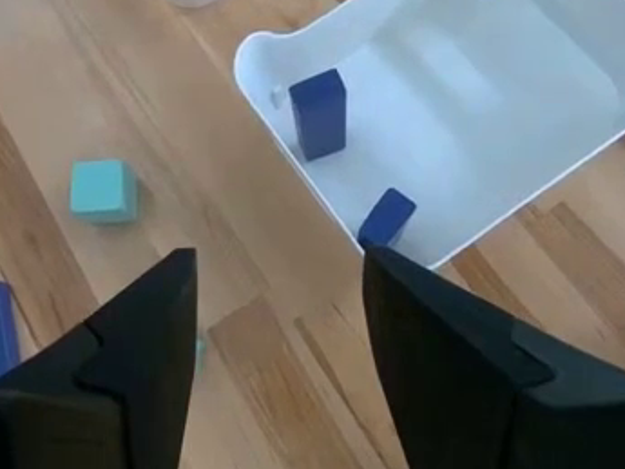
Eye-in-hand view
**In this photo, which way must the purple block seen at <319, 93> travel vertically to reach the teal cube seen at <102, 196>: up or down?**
down

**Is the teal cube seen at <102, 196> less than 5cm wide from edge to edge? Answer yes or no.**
Yes.

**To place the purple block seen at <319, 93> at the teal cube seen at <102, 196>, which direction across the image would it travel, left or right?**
left

